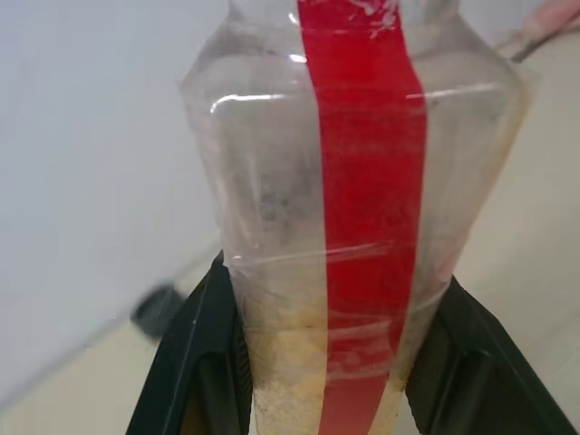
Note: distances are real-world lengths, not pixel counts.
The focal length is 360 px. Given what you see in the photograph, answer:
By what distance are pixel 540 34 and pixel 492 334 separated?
2.455 ft

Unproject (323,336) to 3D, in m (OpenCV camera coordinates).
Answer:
(0.005, 0.020, 0.062)

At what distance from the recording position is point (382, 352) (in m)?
0.064

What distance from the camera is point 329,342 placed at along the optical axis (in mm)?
62

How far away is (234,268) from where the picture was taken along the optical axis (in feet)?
0.213

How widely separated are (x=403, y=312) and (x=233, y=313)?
2.9cm

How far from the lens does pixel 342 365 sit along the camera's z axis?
2.56 inches

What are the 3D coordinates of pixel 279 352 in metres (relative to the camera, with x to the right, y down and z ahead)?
(-0.002, 0.024, 0.066)

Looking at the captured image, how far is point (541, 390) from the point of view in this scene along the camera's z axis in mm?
61

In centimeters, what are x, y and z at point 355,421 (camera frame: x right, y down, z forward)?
(1.3, 4.1, 7.4)

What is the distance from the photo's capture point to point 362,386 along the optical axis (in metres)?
0.068

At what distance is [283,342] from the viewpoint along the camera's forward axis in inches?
2.55

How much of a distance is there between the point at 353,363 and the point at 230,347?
0.023 m

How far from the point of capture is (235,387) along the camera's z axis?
0.061 metres

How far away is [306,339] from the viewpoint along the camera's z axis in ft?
0.206
